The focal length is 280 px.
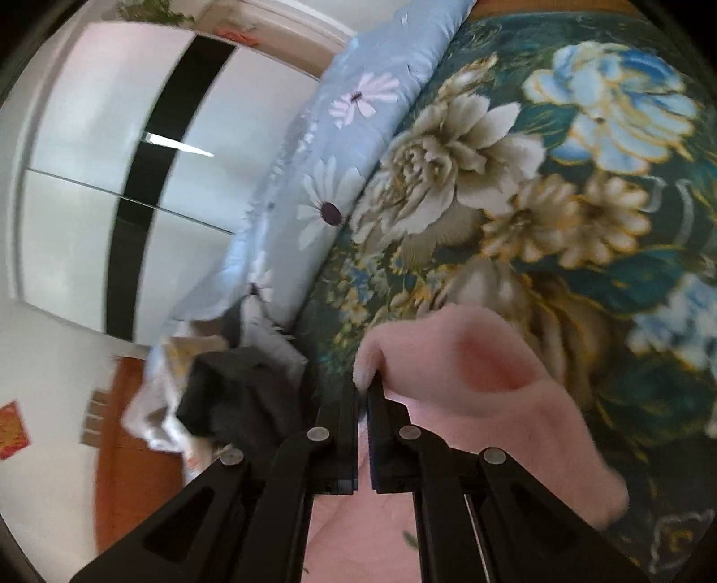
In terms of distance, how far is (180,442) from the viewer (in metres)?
0.401

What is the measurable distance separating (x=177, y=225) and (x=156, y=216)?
0.151 metres

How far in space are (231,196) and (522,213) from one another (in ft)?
5.074

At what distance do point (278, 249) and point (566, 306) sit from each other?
459 mm

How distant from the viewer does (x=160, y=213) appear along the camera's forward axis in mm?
1207

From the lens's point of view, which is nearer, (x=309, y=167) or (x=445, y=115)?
(x=445, y=115)

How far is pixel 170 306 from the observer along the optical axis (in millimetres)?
1536

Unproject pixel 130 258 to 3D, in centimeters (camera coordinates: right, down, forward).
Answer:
(-140.6, -31.2, 124.7)

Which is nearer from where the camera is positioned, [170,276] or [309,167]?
[309,167]

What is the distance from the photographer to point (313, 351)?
15.68 inches

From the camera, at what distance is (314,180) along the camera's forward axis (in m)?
0.423

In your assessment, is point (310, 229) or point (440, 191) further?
point (310, 229)

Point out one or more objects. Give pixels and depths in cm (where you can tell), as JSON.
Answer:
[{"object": "pink garment", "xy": [471, 381]}, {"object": "blanket", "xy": [583, 224], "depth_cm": 13.7}, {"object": "white wardrobe", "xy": [112, 157]}]

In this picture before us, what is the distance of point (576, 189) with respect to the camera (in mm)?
142

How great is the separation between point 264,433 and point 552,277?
33.2 centimetres

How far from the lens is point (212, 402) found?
0.317m

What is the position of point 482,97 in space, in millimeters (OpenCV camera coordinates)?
(149, -252, 230)

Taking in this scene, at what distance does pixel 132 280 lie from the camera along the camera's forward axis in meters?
1.323
